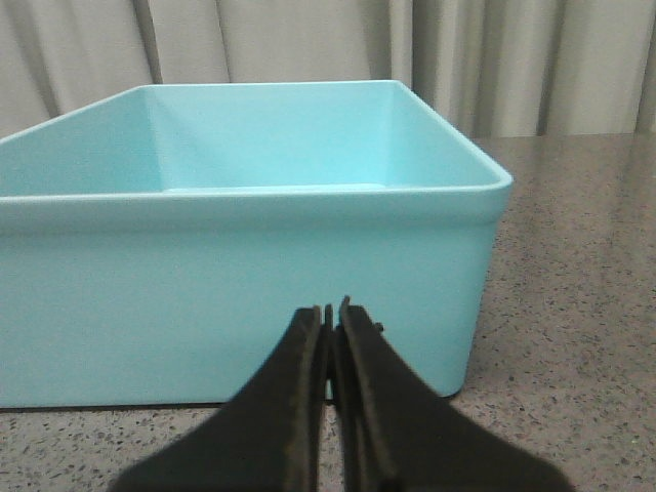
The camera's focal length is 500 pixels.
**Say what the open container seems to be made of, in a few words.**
Smooth, probably plastic

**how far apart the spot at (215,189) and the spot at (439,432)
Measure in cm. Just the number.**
44.5

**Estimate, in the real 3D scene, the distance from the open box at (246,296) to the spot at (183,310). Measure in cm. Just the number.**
2.5

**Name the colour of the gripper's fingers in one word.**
Black

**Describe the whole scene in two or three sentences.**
A light turquoise open-topped container sits on a speckled brownish-grey surface. Dark gripper fingers reach in from the bottom of the view, in front of the container. Pale vertical folds or panels fill the background.

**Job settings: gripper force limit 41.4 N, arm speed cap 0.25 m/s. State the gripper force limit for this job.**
41.4 N

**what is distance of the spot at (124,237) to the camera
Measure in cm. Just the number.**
18.2

